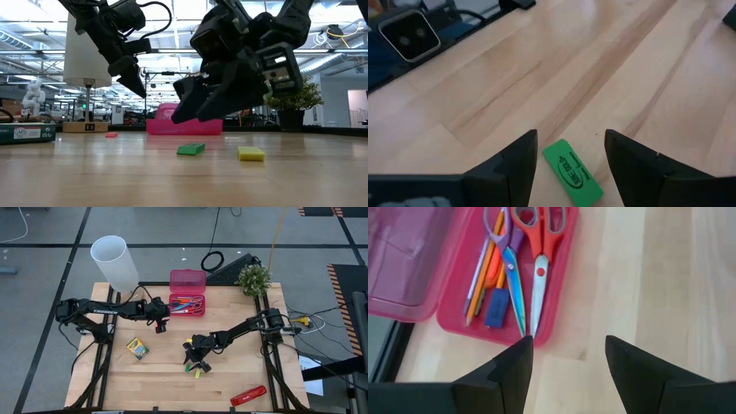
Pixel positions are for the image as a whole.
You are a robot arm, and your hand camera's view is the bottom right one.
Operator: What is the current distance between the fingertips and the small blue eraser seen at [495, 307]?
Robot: The fingertips are 14.6 centimetres from the small blue eraser seen at [495, 307].
